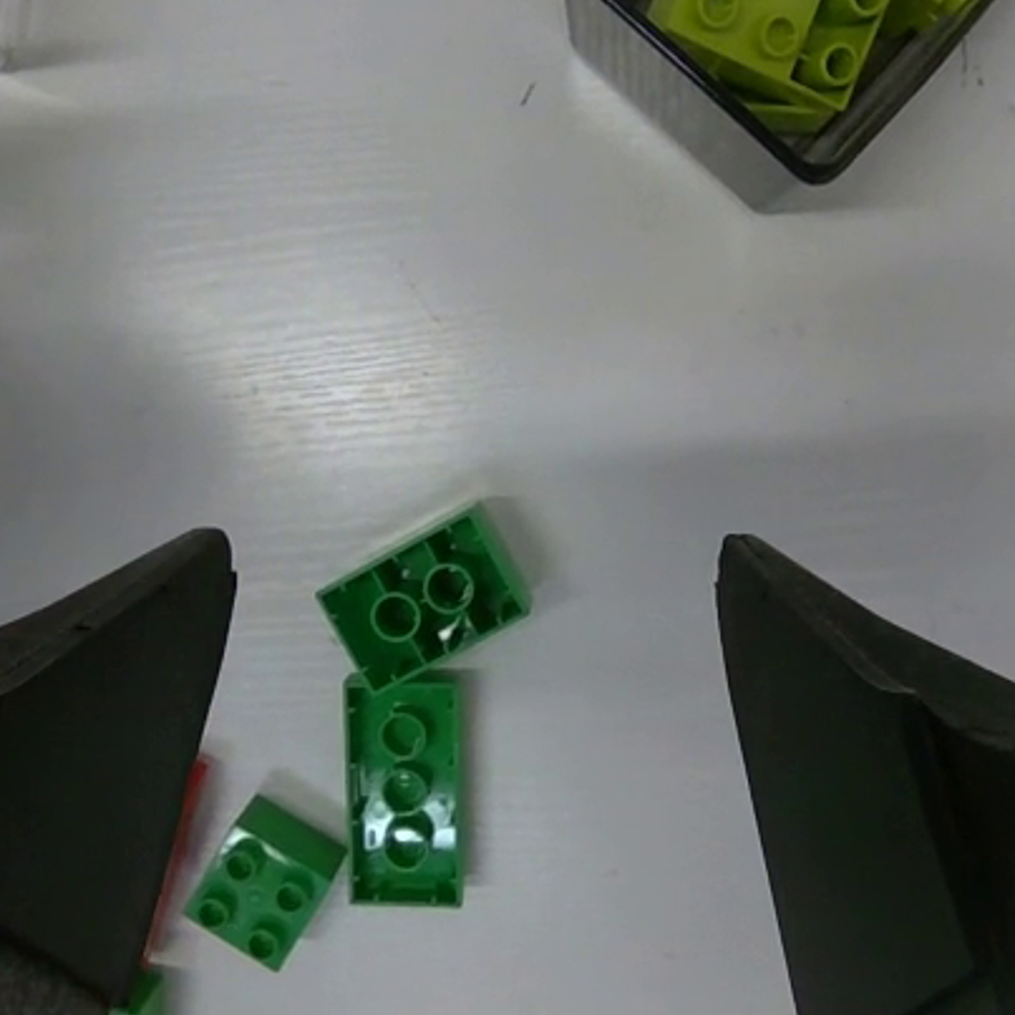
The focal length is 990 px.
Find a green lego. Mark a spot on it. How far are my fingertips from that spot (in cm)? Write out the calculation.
Where the fingertips would meet: pixel (469, 558), depth ≈ 14.9 cm
Green lego: pixel (265, 885), depth ≈ 26.7 cm
Ahead = object depth - fingertip depth = 26.7 - 14.9 = 11.8 cm
Right of the fingertips ≈ -6.0 cm
Down from the fingertips ≈ 10.5 cm
Total distance = √(ahead² + right² + down²) = √(11.8² + (-6.0)² + 10.5²) = 16.9 cm
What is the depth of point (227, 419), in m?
0.279
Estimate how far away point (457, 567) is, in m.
0.257
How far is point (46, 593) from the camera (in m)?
0.285
